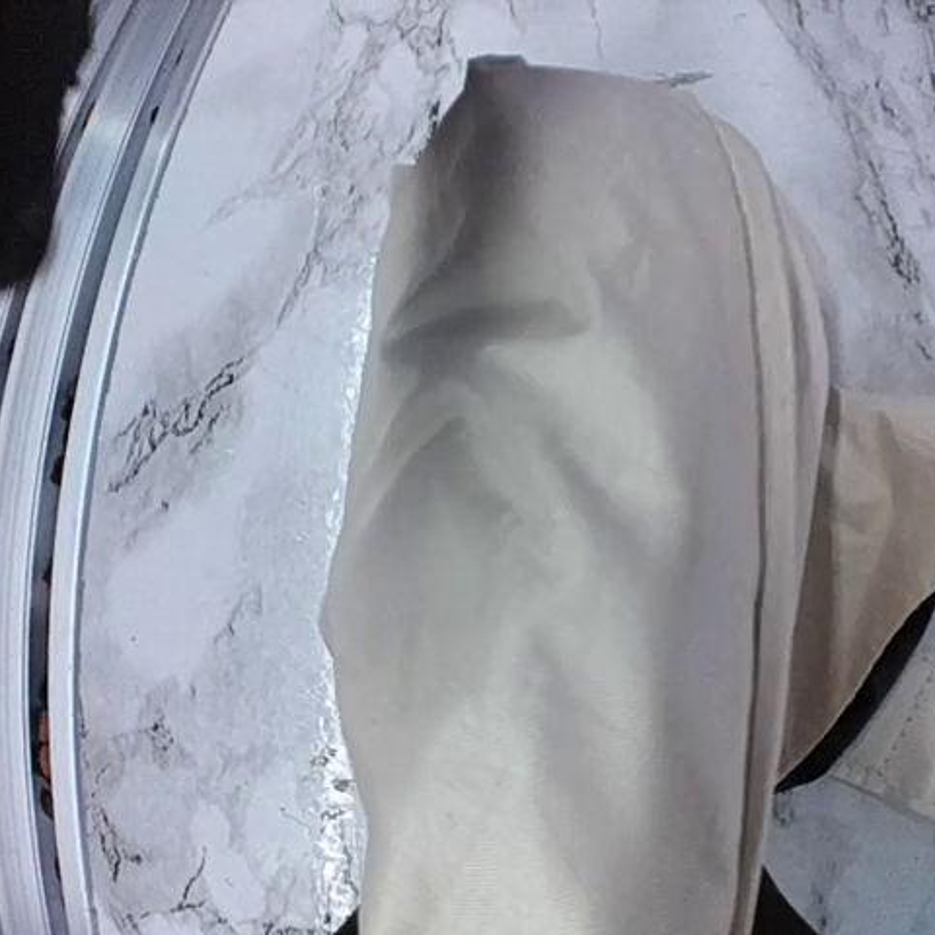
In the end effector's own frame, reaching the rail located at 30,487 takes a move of 13 cm to the left, 3 cm up and 5 cm forward.
